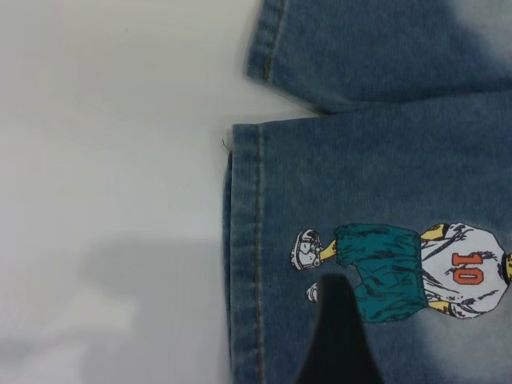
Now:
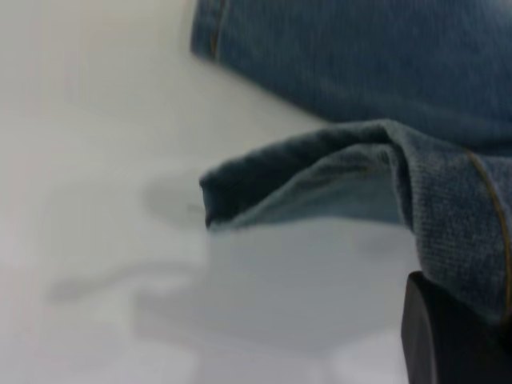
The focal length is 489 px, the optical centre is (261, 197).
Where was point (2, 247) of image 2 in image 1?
[24, 159]
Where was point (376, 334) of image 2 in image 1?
hidden
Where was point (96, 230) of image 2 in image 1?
[114, 164]
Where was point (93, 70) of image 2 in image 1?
[141, 29]
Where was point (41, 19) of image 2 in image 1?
out of view
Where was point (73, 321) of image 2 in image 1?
[74, 239]
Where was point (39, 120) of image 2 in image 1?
[84, 59]
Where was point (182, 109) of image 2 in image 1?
[212, 79]
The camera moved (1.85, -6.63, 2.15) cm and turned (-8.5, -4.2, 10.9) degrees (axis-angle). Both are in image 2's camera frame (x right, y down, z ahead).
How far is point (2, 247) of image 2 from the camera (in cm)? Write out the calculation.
Match in image 1: (24, 159)
Lens distortion: small
Corrected for the turn = (24, 159) rotated by (8.5, 4.2, -10.9) degrees = (54, 129)
Shift in y = 129 - 247 = -118 px
Pixels from centre = 129 - 197 = -68 px
Depth = (focal length × move down - pixels from centre × move ahead) / shift = (489 × (-6.63) - (-68) × 2.15) / (-118) = (-3242.07 - (-146.2)) / (-118) = -3095.87 / (-118) = 26.2 cm
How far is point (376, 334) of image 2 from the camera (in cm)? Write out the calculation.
Match in image 1: hidden, so can't triangulate
Estimated depth ≈ 27.7 cm
